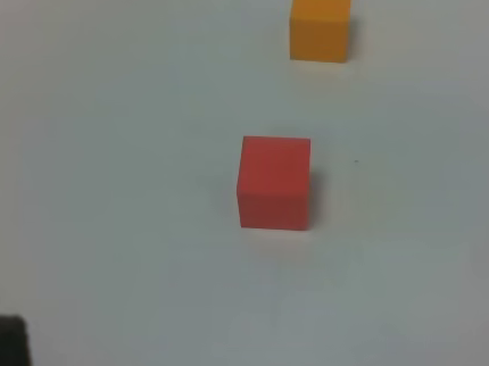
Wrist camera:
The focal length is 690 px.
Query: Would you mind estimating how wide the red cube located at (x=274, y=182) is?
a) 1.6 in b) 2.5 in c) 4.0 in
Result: a)
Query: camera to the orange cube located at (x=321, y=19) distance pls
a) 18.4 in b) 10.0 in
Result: a)
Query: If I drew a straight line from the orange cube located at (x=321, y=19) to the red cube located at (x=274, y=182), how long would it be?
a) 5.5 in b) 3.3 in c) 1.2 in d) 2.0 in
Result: a)
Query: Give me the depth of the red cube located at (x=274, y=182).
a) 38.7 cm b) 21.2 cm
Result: a)
